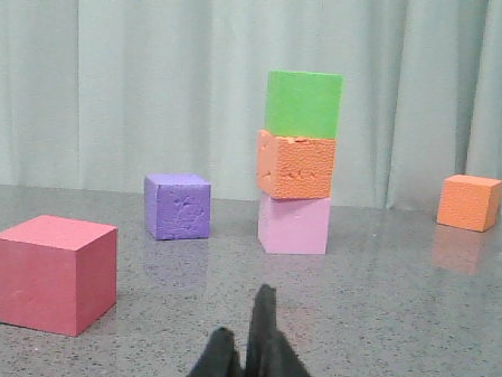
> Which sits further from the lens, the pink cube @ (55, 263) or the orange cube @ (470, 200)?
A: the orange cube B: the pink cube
A: the orange cube
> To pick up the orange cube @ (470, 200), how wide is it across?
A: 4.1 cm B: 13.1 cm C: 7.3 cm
C: 7.3 cm
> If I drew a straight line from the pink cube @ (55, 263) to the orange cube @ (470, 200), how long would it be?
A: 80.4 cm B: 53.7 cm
B: 53.7 cm
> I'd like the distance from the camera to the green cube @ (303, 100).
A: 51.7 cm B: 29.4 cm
A: 51.7 cm
